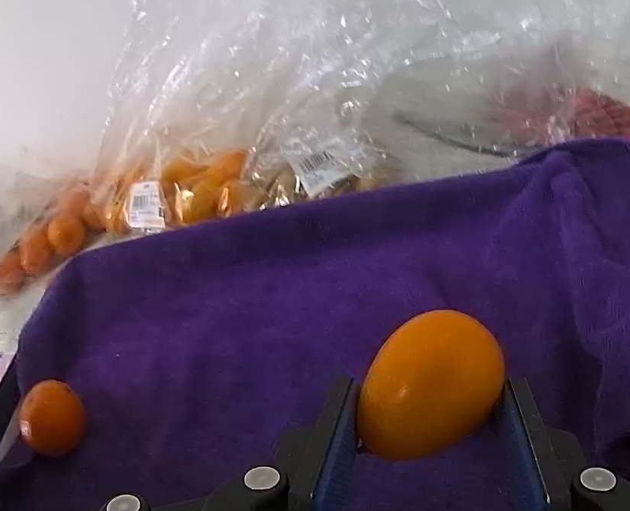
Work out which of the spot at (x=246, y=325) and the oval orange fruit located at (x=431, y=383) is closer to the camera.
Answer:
oval orange fruit located at (x=431, y=383)
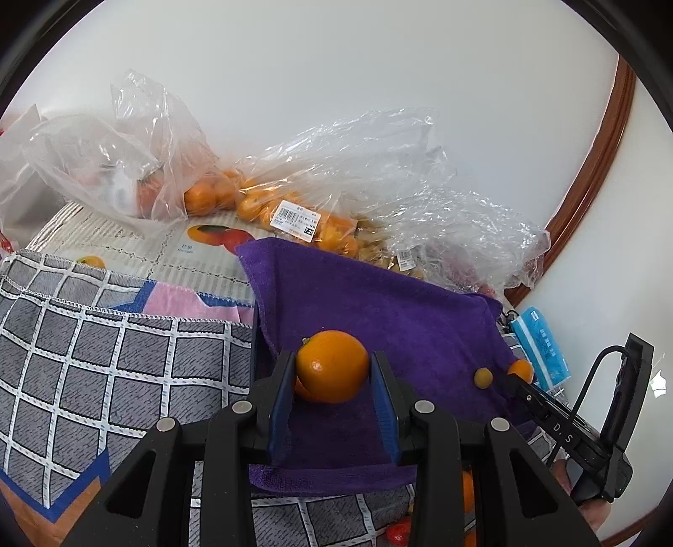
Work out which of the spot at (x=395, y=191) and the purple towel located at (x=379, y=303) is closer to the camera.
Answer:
purple towel located at (x=379, y=303)
